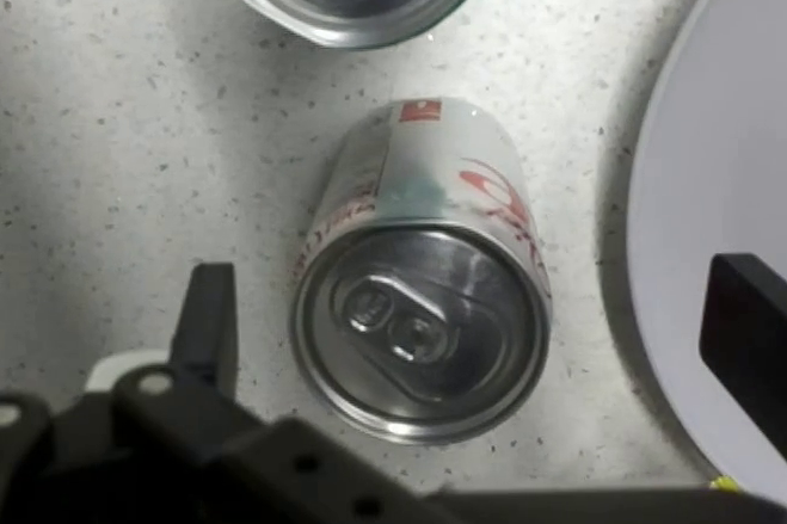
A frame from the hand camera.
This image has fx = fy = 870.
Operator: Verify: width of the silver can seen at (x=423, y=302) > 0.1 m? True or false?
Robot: false
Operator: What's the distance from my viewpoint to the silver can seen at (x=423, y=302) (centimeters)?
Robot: 17.9
